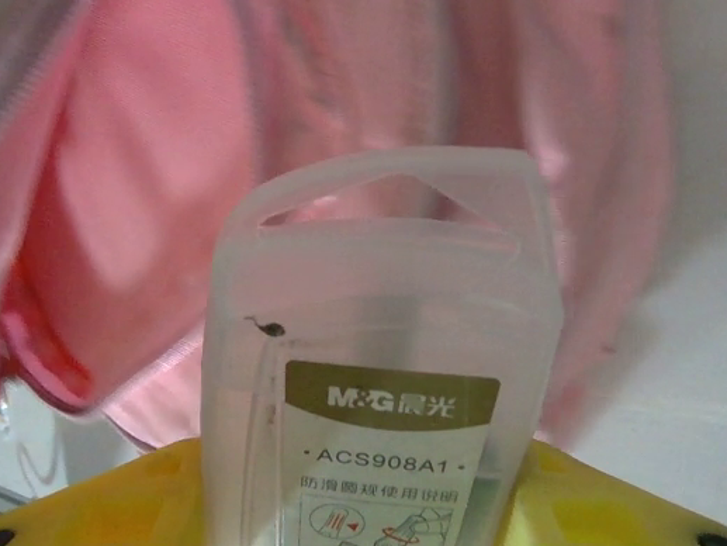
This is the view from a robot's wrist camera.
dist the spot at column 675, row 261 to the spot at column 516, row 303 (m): 0.158
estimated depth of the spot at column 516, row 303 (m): 0.068
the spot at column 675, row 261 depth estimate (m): 0.197
